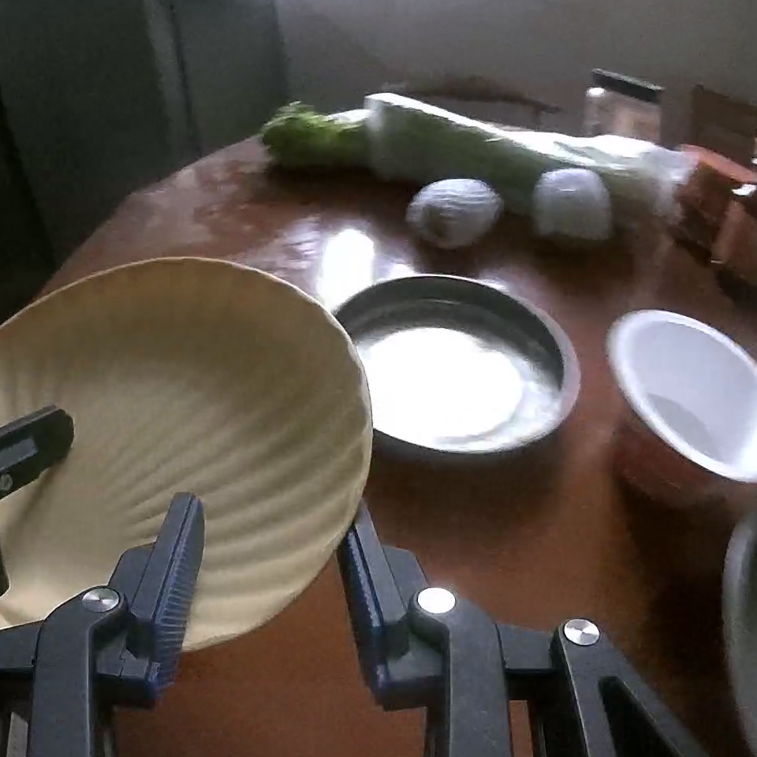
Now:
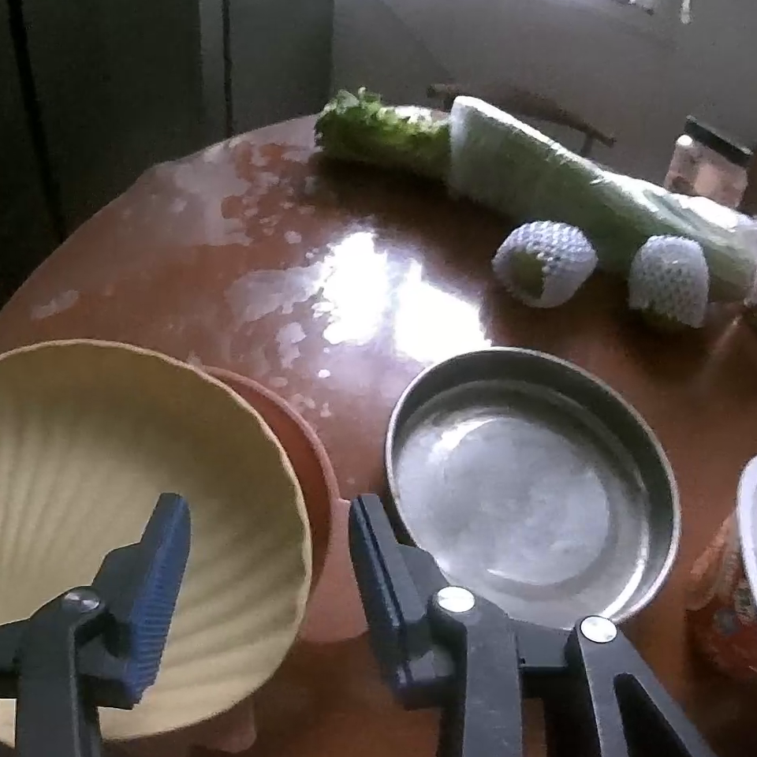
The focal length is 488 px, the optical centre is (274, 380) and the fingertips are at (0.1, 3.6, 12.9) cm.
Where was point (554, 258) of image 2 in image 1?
[456, 204]
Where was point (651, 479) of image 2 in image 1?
[550, 352]
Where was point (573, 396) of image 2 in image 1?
[473, 302]
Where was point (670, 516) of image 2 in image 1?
[563, 373]
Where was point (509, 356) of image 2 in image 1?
[415, 281]
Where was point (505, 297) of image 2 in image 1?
[427, 246]
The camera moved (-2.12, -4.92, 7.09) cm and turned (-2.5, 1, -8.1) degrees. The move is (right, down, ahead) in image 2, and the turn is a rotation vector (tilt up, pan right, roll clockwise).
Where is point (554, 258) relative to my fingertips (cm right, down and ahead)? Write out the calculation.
In image 1: (456, 204)
Lens distortion: too large to triangulate
Estimated depth ≈ 24.2 cm
Right of the camera ≈ 16.2 cm
Down from the camera ≈ -7.1 cm
Offset = (right, down, depth) − fingertips = (16.2, -7.1, 24.2) − (0.1, 3.6, 12.9) = (16.1, -10.7, 11.3) cm
If I closed now, would that point be between the fingertips? no
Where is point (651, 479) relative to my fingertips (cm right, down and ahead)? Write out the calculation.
In image 1: (550, 352)
Lens distortion: too large to triangulate
Estimated depth ≈ 17.0 cm
Right of the camera ≈ 17.2 cm
Down from the camera ≈ 4.5 cm
Offset = (right, down, depth) − fingertips = (17.2, 4.5, 17.0) − (0.1, 3.6, 12.9) = (17.1, 0.9, 4.1) cm
If I closed now, would that point be between the fingertips? no
